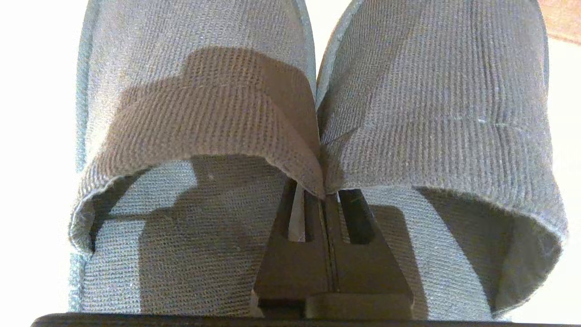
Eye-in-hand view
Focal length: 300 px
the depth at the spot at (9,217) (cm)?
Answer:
Around 15.4cm
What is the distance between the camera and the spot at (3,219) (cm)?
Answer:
Around 15.3cm
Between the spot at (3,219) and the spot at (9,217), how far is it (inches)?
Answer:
Around 0.1in
